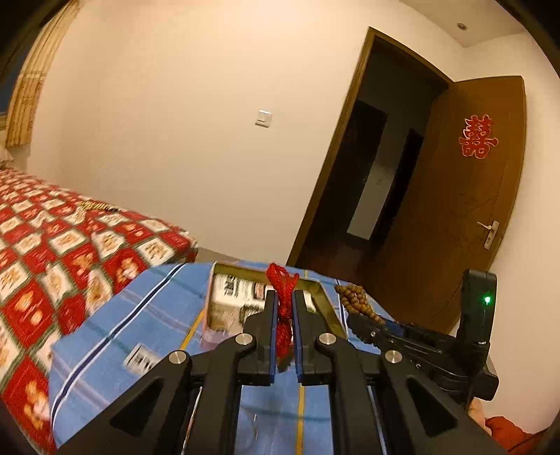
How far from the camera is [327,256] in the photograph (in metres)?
2.701

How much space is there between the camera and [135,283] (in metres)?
0.268

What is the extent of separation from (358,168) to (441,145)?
67.11 inches

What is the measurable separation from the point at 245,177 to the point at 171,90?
82.3 cm

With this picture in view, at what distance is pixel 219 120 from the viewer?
1.138 meters

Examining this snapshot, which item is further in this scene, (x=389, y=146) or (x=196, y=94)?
(x=389, y=146)

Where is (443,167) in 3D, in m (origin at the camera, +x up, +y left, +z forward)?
(0.522, -1.135, 1.134)

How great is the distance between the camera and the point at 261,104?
1.120 metres

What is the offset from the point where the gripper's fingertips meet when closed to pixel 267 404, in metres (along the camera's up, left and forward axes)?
(-0.150, 0.016, 0.062)

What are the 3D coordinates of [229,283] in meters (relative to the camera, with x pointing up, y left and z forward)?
(-0.072, 0.090, 0.357)

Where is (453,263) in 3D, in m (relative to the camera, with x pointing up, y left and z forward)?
(-0.128, -0.985, 0.943)

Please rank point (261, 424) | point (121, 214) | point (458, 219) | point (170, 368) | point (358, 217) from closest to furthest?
point (170, 368) < point (261, 424) < point (121, 214) < point (458, 219) < point (358, 217)

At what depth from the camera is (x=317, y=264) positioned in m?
2.329

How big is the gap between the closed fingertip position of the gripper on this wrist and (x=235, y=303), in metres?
0.225

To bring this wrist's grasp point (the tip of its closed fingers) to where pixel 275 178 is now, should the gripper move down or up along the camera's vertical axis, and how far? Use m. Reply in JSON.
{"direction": "up", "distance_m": 0.426}

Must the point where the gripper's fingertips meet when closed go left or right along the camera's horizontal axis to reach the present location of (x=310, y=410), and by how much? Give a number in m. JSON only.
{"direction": "right", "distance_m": 0.034}

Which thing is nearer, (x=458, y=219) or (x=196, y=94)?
(x=458, y=219)

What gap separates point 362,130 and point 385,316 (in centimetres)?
295.8

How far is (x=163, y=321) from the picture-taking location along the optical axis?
241 millimetres

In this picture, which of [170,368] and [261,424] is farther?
[261,424]

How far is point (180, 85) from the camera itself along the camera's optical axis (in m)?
1.010

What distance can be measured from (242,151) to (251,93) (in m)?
0.382

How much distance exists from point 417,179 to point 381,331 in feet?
5.590

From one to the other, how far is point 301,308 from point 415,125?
372.6 cm

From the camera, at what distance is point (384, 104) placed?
246.2 cm

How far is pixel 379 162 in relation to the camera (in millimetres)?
2815

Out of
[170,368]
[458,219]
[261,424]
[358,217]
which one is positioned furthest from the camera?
[358,217]
